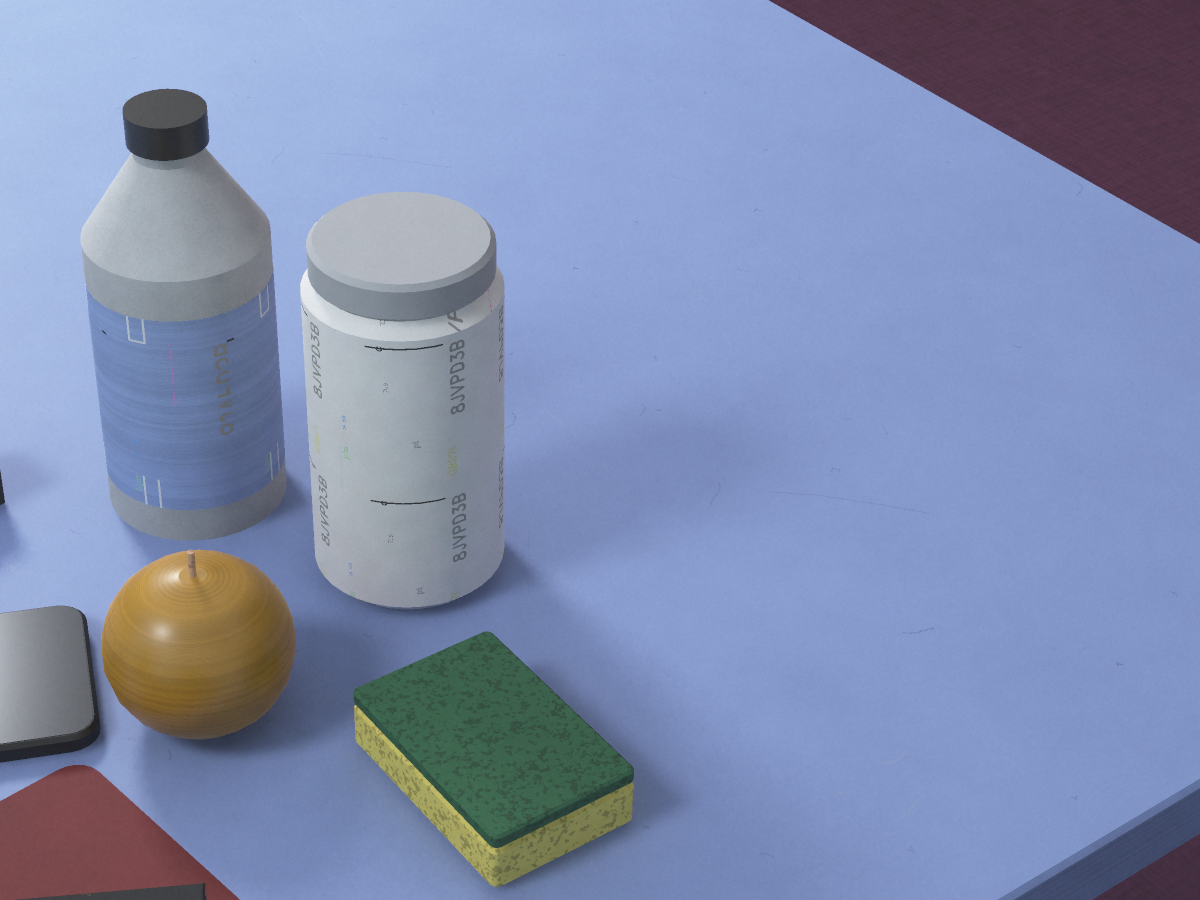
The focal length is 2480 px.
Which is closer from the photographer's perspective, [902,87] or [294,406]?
[294,406]

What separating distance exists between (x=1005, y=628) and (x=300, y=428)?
300 mm

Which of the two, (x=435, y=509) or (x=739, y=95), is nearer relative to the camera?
(x=435, y=509)

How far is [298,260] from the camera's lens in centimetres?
112.6

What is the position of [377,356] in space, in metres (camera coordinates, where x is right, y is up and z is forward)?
(-0.077, 0.032, 0.855)

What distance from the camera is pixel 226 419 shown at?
36.66 inches

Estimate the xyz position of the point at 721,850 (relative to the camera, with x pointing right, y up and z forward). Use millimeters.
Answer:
(41, -134, 830)

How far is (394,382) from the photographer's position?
2.823 ft

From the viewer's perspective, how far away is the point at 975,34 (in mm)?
2911

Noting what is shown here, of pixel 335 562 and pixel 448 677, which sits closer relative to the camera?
pixel 448 677

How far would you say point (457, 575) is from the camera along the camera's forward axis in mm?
918

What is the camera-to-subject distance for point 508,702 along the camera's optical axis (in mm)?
850

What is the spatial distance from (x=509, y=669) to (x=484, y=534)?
0.236ft

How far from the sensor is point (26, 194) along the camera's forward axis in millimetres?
1168

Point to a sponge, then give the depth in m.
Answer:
(493, 757), 0.828 m

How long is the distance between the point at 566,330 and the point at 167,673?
12.32 inches

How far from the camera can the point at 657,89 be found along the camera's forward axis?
1269mm

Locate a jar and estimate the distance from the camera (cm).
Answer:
(405,398), 86.5 cm

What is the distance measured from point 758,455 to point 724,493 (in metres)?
0.030
